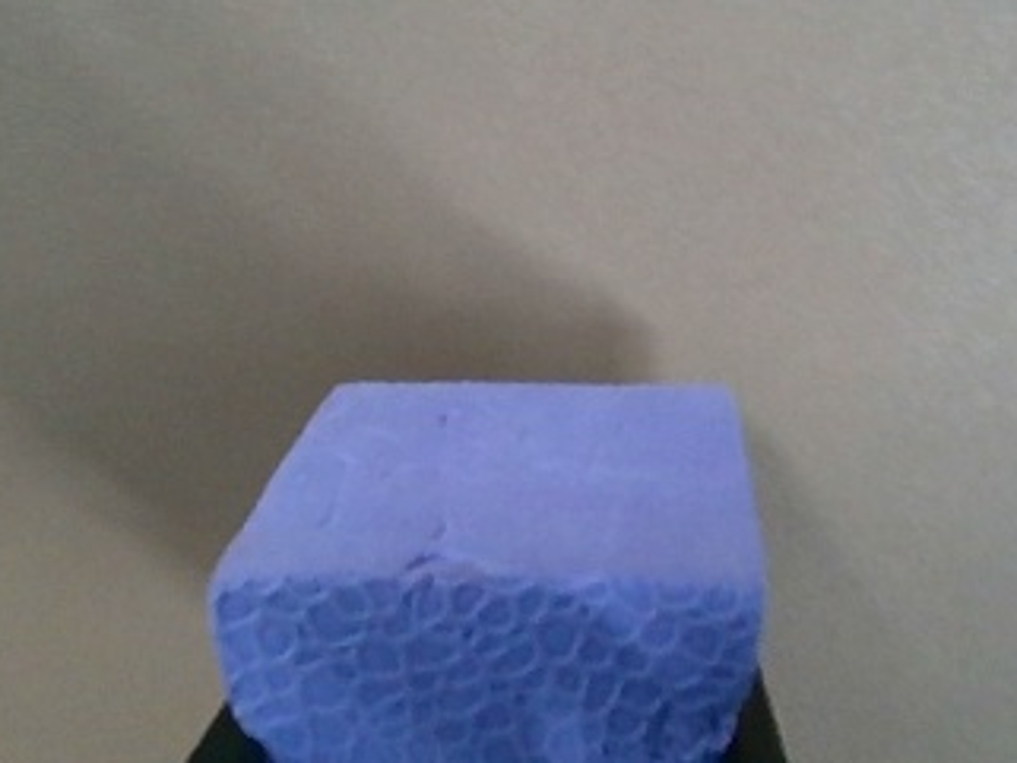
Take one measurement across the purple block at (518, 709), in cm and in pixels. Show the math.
Physical span ≈ 5.4 cm
Edge pixels: (234, 704), (737, 713)
Apparent span = sqrt((737 - 234)^2 + (713 - 704)^2) = 503 px
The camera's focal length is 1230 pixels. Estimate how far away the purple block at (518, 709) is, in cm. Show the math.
Depth = focal length * physical span / apparent span = 1230 * 5.4 / 503 = 13.2 cm
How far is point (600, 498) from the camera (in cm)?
14.4
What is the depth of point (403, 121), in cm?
19.5
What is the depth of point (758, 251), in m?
0.198
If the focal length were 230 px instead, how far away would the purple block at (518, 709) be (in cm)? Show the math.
Depth = focal length * physical span / apparent span = 230 * 5.4 / 503 = 2.5 cm
